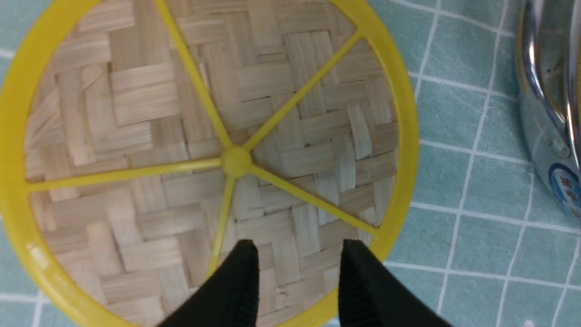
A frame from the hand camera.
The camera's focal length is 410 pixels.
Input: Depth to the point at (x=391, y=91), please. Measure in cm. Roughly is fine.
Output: Close to 23 cm.
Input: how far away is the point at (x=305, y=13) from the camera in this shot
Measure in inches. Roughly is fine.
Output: It's roughly 8 in from the lens.
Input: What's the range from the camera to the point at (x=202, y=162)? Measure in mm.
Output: About 194 mm.
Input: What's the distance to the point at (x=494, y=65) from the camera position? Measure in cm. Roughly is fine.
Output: Estimated at 27 cm.
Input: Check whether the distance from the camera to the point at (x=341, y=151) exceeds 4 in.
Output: Yes.
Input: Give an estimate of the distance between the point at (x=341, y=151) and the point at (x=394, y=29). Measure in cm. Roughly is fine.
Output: Looks like 9 cm.
